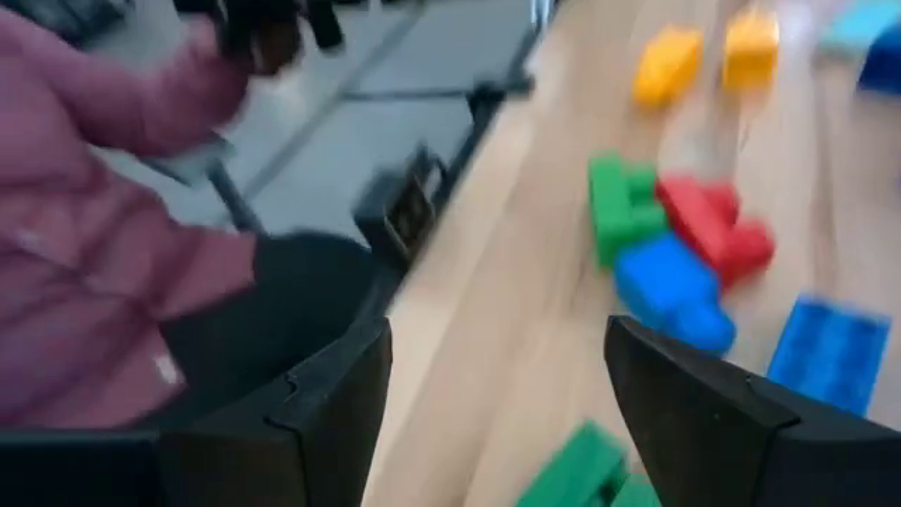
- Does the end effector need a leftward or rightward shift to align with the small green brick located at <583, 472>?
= right
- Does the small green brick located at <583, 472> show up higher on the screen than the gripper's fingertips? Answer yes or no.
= No.
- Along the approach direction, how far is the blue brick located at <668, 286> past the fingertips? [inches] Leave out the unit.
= 3.8
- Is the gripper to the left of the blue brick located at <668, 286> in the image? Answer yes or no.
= Yes.
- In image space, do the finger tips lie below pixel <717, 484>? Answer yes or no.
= No.
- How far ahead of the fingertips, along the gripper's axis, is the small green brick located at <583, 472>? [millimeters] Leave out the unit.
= 34
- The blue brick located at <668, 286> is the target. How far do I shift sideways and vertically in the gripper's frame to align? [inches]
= 3.5 right, then 1.2 down
